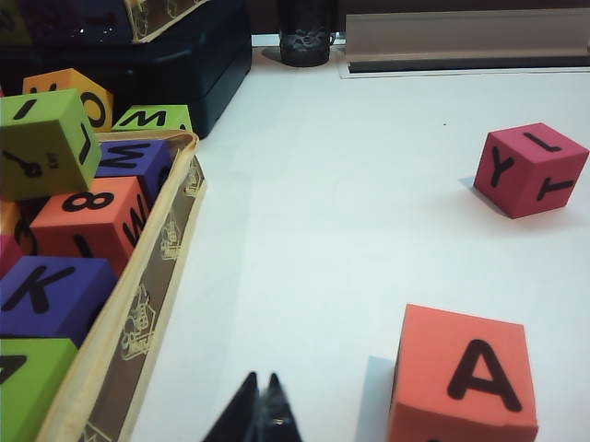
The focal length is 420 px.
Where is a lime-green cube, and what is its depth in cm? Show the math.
Location: (50, 157)
Edges: (41, 93), (53, 194)
Span in the image = √((53 - 41)² + (194 - 93)²) = 102 px
Physical span ≈ 6.6 cm
Depth = focal length × physical span / span in the image = 420 × 6.6 / 102 = 27.2 cm
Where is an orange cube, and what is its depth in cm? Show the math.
Location: (462, 381)
Edges: (395, 373), (530, 373)
Span in the image = 530 - 395 = 135 px
Physical span ≈ 5.3 cm
Depth = focal length × physical span / span in the image = 420 × 5.3 / 135 = 16.5 cm
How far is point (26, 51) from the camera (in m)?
0.404
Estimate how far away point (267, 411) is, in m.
0.083
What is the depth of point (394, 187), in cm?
36.7
